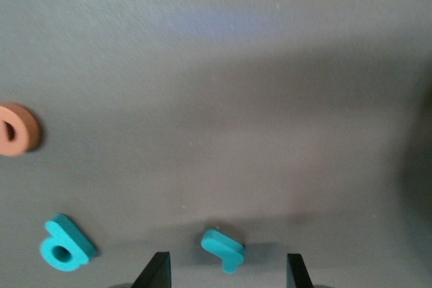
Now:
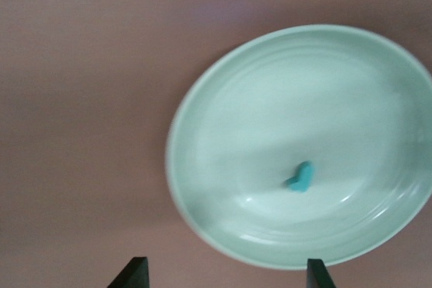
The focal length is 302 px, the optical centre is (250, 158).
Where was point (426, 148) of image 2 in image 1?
out of view
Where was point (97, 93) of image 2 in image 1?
[342, 15]
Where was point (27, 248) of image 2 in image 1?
hidden
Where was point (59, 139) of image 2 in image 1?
[249, 100]
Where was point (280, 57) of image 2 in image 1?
out of view
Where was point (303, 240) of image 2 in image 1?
out of view
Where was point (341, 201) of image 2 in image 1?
out of view
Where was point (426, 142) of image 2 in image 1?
out of view
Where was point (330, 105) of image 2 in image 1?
out of view
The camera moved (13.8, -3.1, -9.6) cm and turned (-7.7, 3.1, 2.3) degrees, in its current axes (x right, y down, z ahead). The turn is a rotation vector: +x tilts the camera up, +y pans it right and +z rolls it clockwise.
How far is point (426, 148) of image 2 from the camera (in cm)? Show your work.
In image 1: out of view, so can't triangulate
Depth by eye: about 21.9 cm
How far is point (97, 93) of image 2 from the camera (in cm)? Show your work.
In image 1: (342, 15)
Lens distortion: small
Corrected for the turn = (342, 15) rotated by (7.7, -3.1, -2.3) degrees = (324, -39)
Disparity in x = 324 - 97 = 227 px
Pixels from centre = 324 - 250 = 74 px
Depth = (focal length * move right - pixels from centre * move ahead) / disparity = (302 * 13.8 - 74 * (-9.6)) / 227 = (4167.6 - (-710.4)) / 227 = 4878 / 227 = 21.5 cm
